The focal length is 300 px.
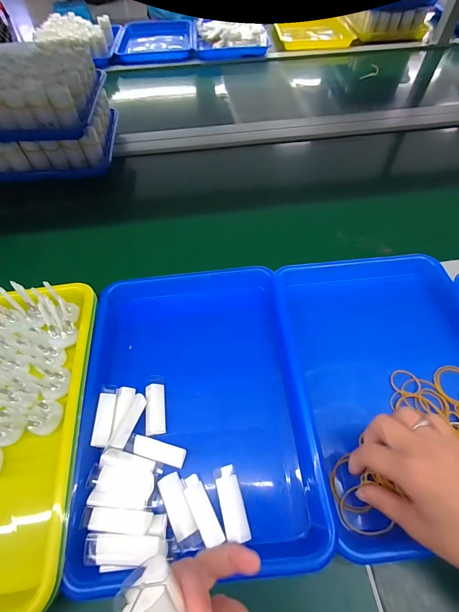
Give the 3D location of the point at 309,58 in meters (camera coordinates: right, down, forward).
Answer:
(0.301, -0.927, 1.106)

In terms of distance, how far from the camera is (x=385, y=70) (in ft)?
3.738

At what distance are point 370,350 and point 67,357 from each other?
416 mm

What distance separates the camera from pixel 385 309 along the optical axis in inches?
17.19

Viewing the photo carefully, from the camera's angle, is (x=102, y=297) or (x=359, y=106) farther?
(x=359, y=106)

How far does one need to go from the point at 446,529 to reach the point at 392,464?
0.159 feet

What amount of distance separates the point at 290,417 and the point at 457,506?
15.8cm

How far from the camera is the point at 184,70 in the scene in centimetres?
102.2

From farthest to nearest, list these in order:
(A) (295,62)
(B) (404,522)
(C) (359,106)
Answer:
1. (C) (359,106)
2. (A) (295,62)
3. (B) (404,522)

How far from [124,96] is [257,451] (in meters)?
1.222

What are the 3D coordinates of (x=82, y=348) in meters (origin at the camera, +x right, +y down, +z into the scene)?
(-0.175, 0.050, 0.353)

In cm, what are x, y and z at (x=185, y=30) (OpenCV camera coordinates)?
(-16.5, -103.1, 110.6)

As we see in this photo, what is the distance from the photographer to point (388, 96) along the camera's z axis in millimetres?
1204

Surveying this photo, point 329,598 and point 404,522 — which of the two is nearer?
point 404,522

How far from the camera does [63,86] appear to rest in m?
0.514

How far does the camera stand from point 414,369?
0.412 metres

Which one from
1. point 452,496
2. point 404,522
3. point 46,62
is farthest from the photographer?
point 46,62

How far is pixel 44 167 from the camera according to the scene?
2.065 ft

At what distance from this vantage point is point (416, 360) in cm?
41.3

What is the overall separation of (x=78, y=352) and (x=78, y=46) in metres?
0.622

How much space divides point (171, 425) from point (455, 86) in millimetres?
2721

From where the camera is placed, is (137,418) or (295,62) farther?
(295,62)

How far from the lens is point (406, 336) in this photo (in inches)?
16.63
